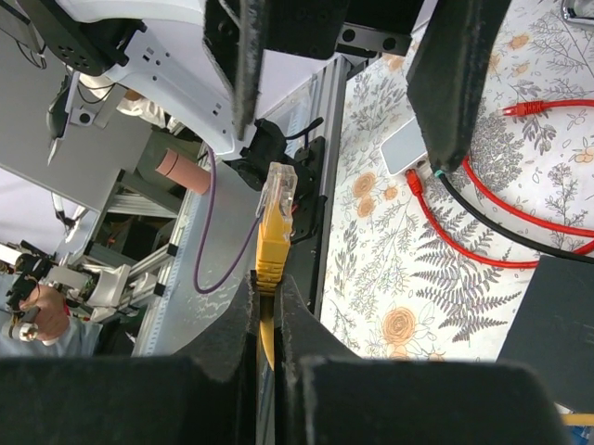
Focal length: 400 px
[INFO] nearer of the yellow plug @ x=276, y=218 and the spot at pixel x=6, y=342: the yellow plug @ x=276, y=218
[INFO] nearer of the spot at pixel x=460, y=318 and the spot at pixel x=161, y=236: the spot at pixel x=460, y=318
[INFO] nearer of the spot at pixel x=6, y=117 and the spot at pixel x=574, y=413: the spot at pixel x=574, y=413
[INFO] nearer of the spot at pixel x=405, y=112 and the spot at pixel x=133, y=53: the spot at pixel x=133, y=53
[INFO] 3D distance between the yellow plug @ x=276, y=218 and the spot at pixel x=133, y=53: 40.3 centimetres
